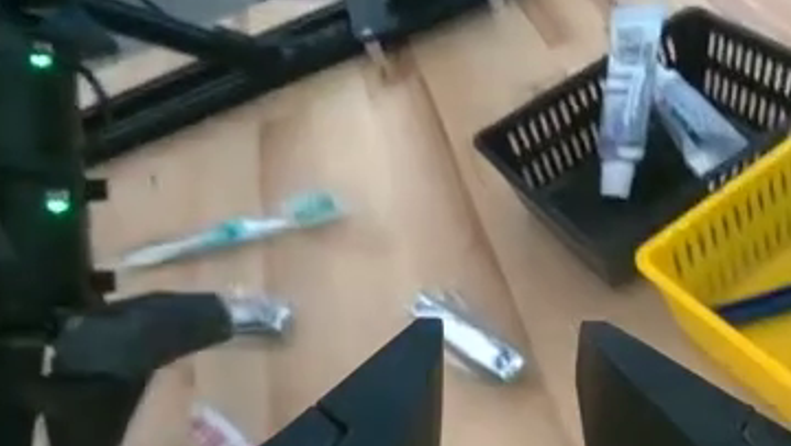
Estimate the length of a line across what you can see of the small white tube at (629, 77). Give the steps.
Real span ≈ 10.1 cm
Endpoints: (612, 197), (639, 8)
Apparent span = sqrt((639 - 612)^2 + (197 - 8)^2) = 191 px
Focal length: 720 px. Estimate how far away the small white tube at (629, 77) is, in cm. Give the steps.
Depth = focal length * real span / apparent span = 720 * 10.1 / 191 = 38.1 cm
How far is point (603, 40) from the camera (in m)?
0.507
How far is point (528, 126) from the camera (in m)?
0.394
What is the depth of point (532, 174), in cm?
40.8
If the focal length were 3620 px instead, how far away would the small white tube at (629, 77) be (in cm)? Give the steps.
Depth = focal length * real span / apparent span = 3620 * 10.1 / 191 = 191.4 cm
